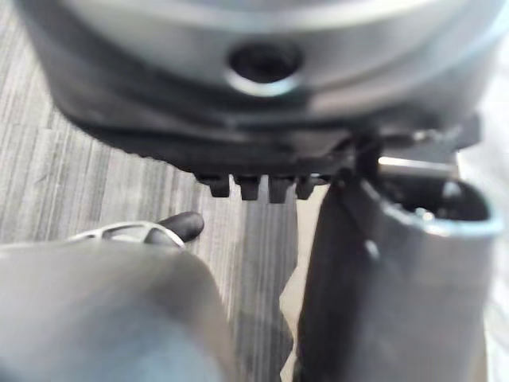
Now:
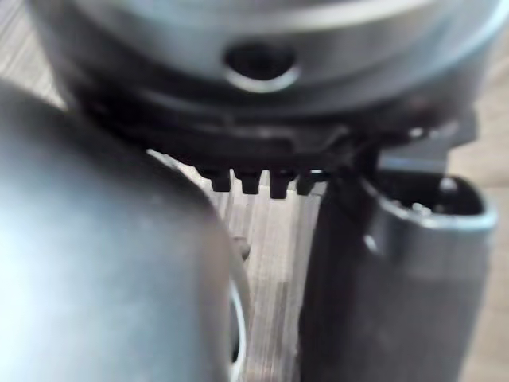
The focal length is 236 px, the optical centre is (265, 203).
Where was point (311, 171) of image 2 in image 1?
on the gripper
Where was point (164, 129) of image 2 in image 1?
on the gripper
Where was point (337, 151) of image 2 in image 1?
on the gripper
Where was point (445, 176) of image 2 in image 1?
on the gripper
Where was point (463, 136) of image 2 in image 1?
on the gripper
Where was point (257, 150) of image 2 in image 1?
on the gripper
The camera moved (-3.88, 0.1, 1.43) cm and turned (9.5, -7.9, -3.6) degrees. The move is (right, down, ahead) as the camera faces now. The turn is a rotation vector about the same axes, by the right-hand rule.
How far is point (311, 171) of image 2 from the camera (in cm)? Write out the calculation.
In image 1: it moves with the camera, so can't triangulate
Depth: about 7.7 cm
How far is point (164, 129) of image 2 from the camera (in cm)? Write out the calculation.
In image 1: it moves with the camera, so can't triangulate
Depth: about 6.0 cm
